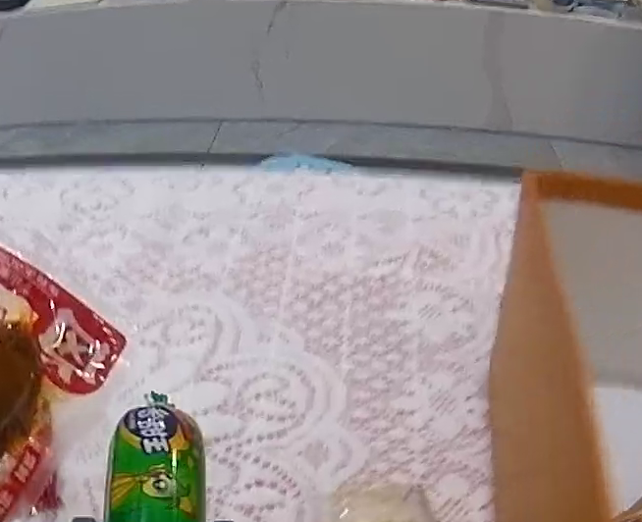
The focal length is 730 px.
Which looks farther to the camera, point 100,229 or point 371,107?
point 371,107

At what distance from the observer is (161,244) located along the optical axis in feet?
1.53

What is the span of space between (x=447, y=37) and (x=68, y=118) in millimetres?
921

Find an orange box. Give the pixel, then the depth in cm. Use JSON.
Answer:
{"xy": [541, 390], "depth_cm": 24.3}

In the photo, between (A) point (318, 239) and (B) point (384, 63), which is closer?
(A) point (318, 239)

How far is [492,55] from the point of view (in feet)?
5.17

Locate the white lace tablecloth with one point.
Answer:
(315, 292)

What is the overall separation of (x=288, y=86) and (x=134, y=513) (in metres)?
1.59

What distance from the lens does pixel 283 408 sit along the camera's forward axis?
1.120 ft

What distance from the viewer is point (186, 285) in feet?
1.41

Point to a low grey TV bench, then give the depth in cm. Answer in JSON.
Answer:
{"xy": [215, 67], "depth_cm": 164.1}

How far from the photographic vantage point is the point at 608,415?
340 millimetres

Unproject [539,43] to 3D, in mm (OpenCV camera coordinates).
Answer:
(500, -486, 1550)

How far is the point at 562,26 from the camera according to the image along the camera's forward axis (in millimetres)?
1521

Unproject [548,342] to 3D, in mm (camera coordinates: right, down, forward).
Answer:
(78, 25, 241)

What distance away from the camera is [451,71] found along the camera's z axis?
1609 mm

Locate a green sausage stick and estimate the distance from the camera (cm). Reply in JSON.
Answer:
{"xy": [151, 487], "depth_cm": 13.3}

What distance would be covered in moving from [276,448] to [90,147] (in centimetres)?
143.8

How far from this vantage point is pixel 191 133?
1.67 m

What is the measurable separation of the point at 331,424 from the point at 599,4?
1563 mm

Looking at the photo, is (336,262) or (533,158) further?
(533,158)
